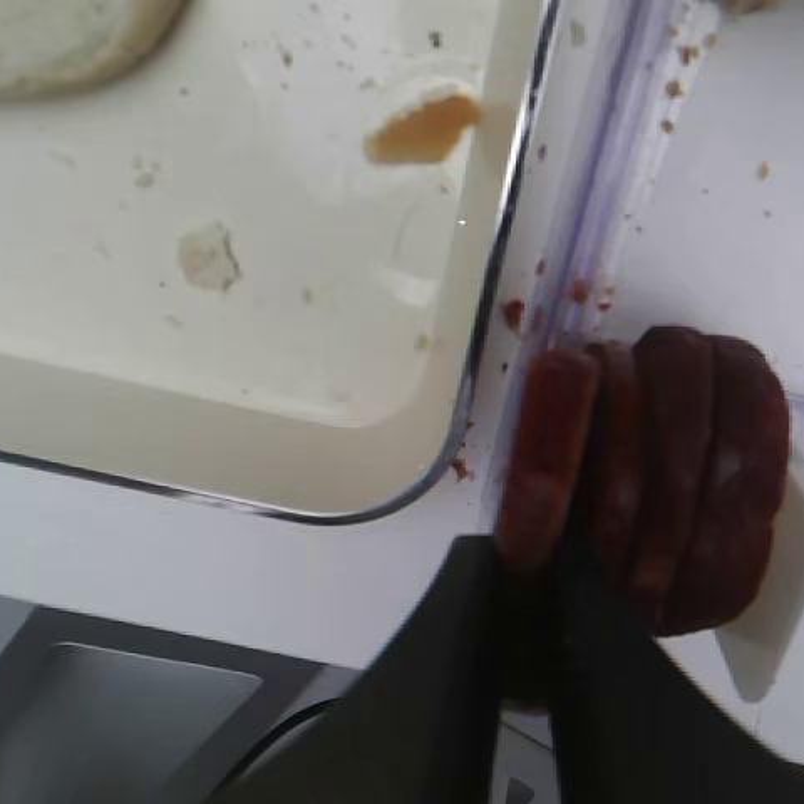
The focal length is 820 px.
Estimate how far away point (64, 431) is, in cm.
17.0
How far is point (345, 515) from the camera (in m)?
0.17
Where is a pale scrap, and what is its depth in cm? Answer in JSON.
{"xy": [208, 258], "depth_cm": 17.1}
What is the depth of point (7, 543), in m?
0.20
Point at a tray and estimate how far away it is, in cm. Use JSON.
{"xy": [237, 350], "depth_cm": 18.0}
